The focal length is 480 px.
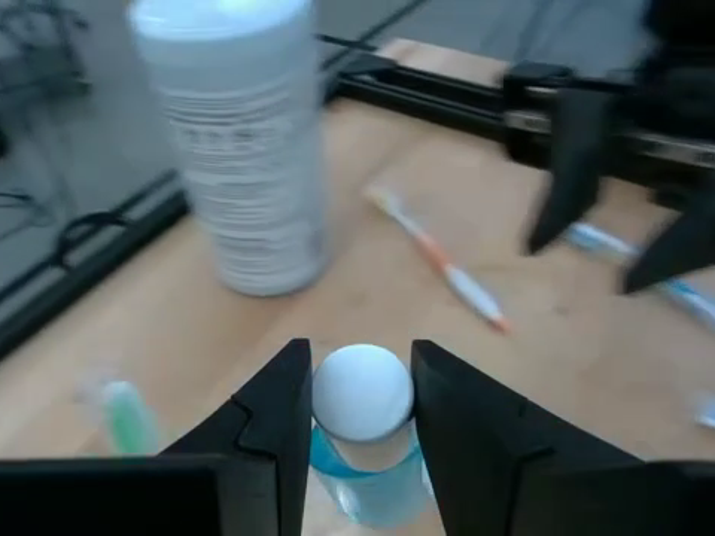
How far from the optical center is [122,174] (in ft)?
6.313

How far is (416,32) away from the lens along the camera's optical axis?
2.706 meters

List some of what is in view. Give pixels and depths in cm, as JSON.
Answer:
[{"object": "white cap", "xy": [361, 390], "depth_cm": 9.7}]

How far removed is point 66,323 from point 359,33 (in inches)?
108.32

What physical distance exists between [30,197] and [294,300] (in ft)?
6.403

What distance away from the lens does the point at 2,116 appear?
2267 millimetres

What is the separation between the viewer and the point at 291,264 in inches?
14.56

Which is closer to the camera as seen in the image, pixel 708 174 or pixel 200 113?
pixel 708 174

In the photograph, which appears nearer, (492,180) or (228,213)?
(228,213)

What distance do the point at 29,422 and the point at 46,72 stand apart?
276.2 centimetres

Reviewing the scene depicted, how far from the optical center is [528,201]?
0.471 metres

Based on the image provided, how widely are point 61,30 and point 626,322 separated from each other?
10.572 feet

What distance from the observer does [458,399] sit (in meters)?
0.079

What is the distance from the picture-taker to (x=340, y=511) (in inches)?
11.11

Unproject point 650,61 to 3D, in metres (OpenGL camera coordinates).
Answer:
(0.127, 0.090, -0.221)

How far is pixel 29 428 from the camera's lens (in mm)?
316

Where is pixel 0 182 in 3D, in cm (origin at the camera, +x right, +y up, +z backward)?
(-151.4, 36.5, -191.6)

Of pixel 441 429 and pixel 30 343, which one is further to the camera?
pixel 30 343
